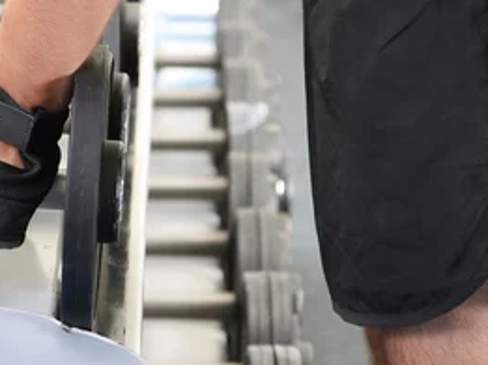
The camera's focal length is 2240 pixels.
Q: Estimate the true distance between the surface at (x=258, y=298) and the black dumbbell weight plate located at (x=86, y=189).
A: 0.79m.
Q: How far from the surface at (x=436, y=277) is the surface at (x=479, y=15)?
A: 0.21m.
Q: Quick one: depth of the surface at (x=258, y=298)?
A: 2.45m.
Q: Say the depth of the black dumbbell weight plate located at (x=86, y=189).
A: 1.69m.
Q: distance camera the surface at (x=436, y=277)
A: 1.75m.
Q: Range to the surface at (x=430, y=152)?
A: 1.73m.
